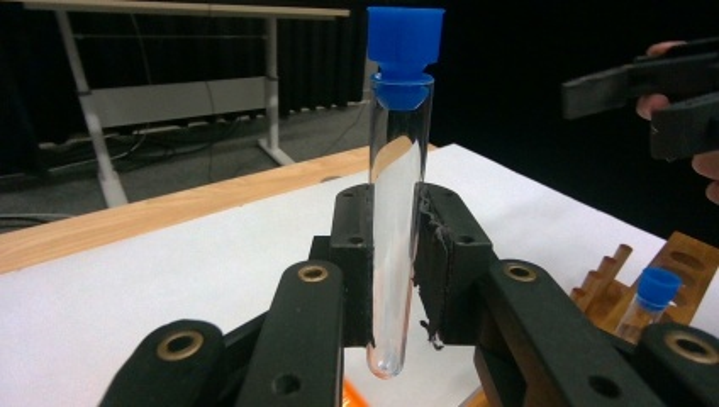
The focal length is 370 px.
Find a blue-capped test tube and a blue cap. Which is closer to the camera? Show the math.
Blue-capped test tube: at (402, 44), depth: about 6.5 cm
Blue cap: at (660, 284), depth: about 18.9 cm
Depths: 6.5 < 18.9
Closer to the camera: blue-capped test tube
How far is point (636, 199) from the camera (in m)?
0.829
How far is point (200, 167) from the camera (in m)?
1.757
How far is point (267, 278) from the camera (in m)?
0.334
